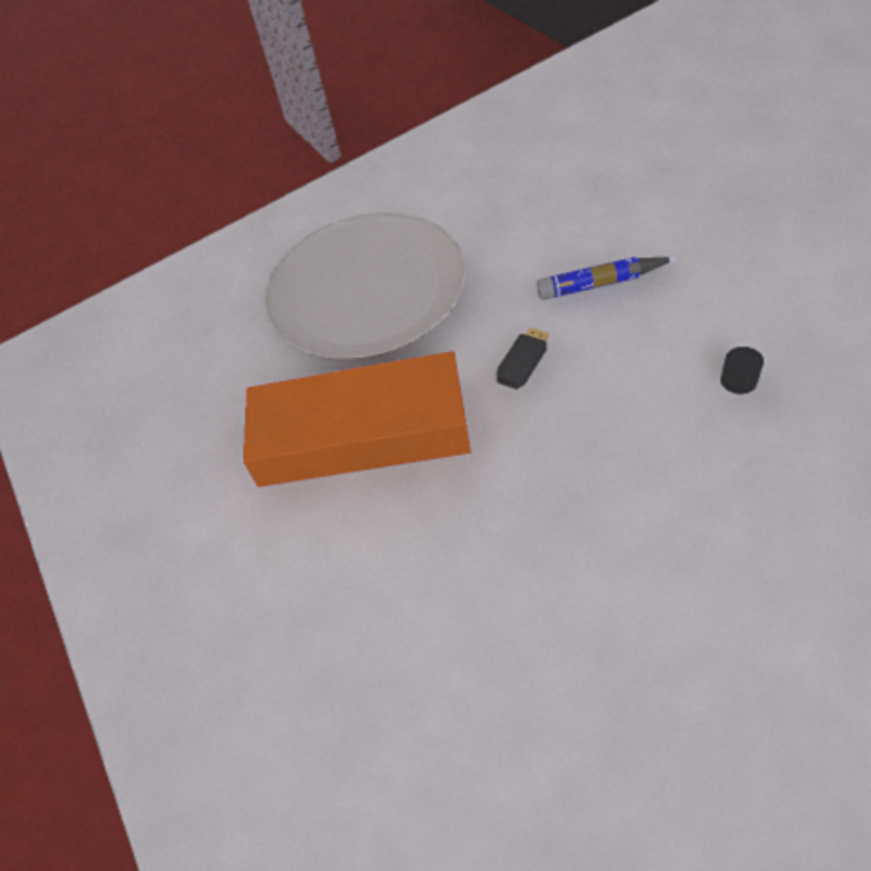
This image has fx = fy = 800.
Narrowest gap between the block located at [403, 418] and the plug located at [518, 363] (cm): 2.3
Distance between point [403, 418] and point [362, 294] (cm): 14.7
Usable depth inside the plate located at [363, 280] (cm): 0.9
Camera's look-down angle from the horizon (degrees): 54
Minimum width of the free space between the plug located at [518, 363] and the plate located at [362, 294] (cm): 5.2
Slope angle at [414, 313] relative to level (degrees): 2
